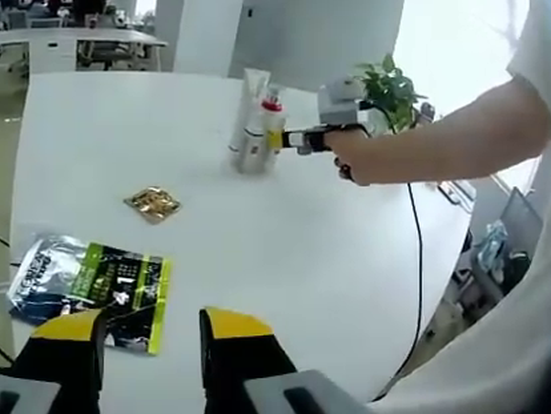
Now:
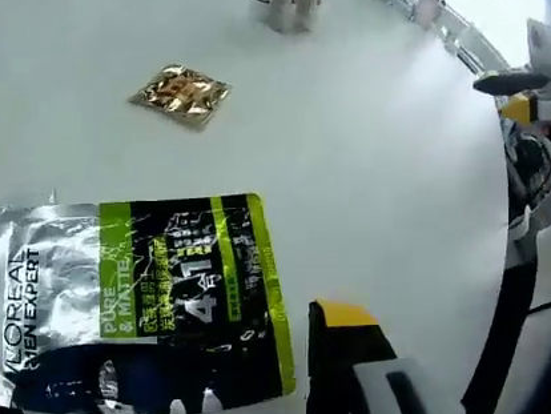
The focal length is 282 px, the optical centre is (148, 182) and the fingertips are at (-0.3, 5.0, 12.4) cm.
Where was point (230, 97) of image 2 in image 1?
[180, 212]
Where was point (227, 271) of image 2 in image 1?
[138, 286]
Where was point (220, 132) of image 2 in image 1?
[165, 230]
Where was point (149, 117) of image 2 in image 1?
[130, 212]
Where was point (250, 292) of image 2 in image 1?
[148, 299]
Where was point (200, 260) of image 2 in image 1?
[128, 278]
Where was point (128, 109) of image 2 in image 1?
[120, 204]
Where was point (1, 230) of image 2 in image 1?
[36, 240]
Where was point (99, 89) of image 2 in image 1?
[108, 188]
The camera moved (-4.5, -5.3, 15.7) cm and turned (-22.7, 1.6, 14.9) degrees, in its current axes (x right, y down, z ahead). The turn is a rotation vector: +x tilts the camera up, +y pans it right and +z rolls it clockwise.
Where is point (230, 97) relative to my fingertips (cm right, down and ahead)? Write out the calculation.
In image 1: (180, 212)
Lens distortion: too large to triangulate
Depth: about 21.7 cm
Right of the camera: about 6.8 cm
Down from the camera: about -7.0 cm
From the fingertips = (right, down, depth) - fingertips = (6.8, -7.0, 21.7) - (-0.3, 5.0, 12.4) = (7.1, -12.0, 9.3) cm
Between the fingers? no
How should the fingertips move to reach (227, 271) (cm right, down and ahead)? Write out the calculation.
In image 1: (138, 286)
Lens distortion: small
Without the rotation = (138, 286) rotated by (22.7, -1.6, -14.9) degrees = (142, 171)
Disparity in y = 171 - 271 = -100 px
Pixels from centre = 171 - 182 = -11 px
Depth = (focal length * move down - pixels from centre * move ahead) / disparity = (282 * (-5.3) - (-11) * 15.7) / (-100) = (-1494.6 - (-172.7)) / (-100) = -1321.9 / (-100) = 13.2 cm
Right of the camera: about 3.9 cm
Down from the camera: about 4.4 cm
From the fingertips = (right, down, depth) - fingertips = (3.9, 4.4, 13.2) - (-0.3, 5.0, 12.4) = (4.2, -0.6, 0.8) cm
Between the fingers? maybe
